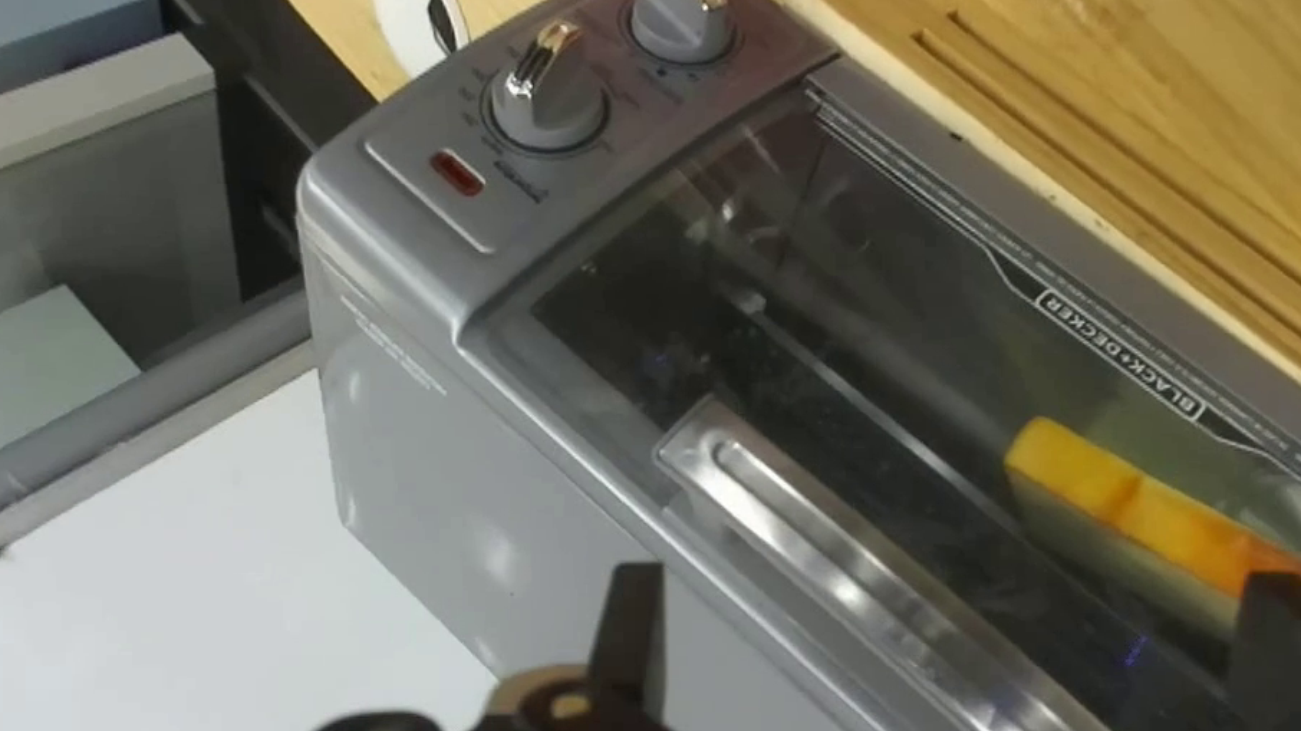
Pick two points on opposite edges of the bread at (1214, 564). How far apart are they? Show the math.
Physical span: about 3.2 cm
Endpoints: (1184, 619), (1238, 522)
Span in the image = sqrt((1238 - 1184)^2 + (619 - 522)^2) = 111 px
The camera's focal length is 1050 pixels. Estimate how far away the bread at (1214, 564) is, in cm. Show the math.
Distance from the camera = focal length * physical span / span in the image = 1050 * 3.2 / 111 = 30.3 cm
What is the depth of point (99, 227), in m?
2.571
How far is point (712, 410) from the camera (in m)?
0.242
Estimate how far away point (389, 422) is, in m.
0.367
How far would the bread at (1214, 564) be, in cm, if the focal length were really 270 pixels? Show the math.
Distance from the camera = focal length * physical span / span in the image = 270 * 3.2 / 111 = 7.8 cm
